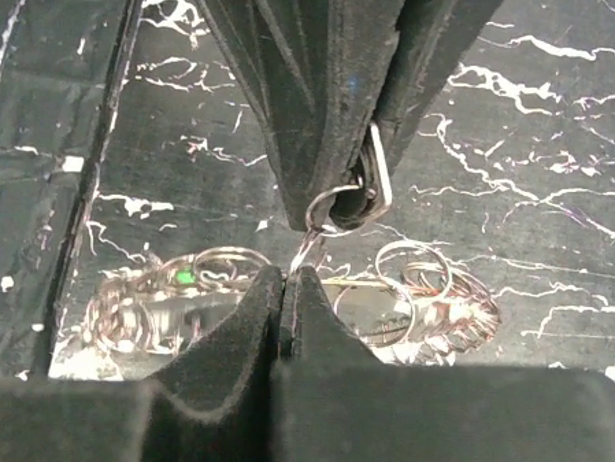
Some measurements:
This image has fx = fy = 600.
Input: If I'm looking through this camera, how far away is the surface at [145, 170]?
Output: Maybe 34.6 cm.
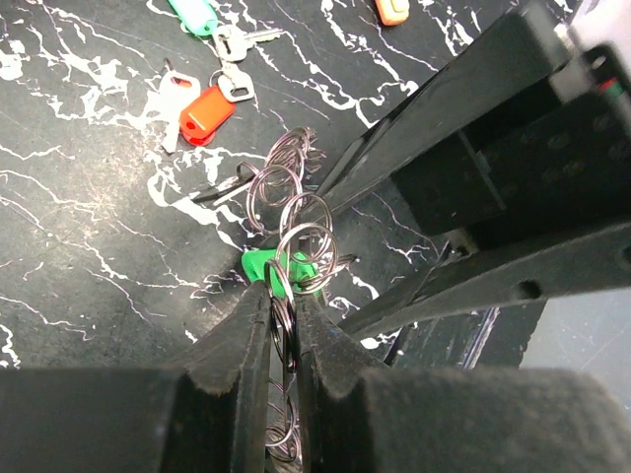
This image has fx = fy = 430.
Input: If I'm looking through this camera, how far away is the surface at [366, 33]?
Output: Maybe 34.7 cm.
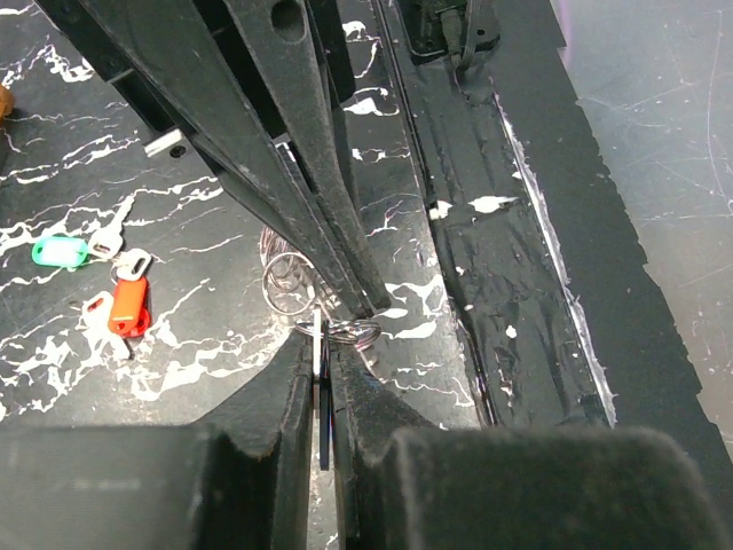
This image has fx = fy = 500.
Input: If I'm looking through this camera, how far away is the surface at [39, 89]?
Output: Maybe 41.0 cm.
